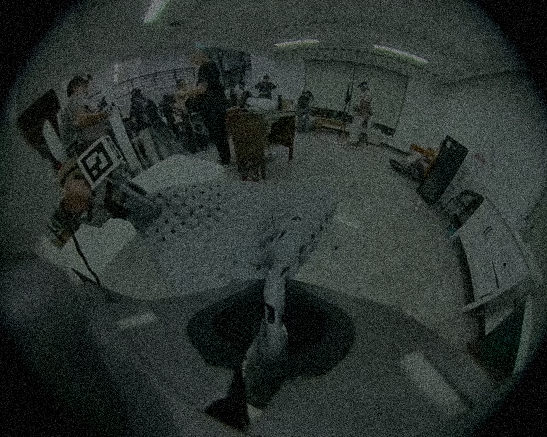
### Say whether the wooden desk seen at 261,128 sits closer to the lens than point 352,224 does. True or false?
false

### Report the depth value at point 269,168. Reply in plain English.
The range from the camera to point 269,168 is 1.74 metres.

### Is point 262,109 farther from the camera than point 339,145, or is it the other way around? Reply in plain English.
Between point 262,109 and point 339,145, the greater distance from the camera belongs to point 339,145.

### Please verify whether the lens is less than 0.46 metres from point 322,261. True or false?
false

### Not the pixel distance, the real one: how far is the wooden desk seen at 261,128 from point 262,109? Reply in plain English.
Measured point to point, the wooden desk seen at 261,128 and point 262,109 are 0.30 metres apart.

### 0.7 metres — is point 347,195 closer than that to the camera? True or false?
false

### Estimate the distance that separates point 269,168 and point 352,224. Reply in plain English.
The estimated distance from point 352,224 to point 269,168 is 1.28 metres.

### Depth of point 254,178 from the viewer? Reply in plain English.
Along the camera's viewing axis, point 254,178 is 1.49 metres out.

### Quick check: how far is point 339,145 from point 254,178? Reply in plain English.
Measured point to point, point 339,145 and point 254,178 are 2.51 metres apart.

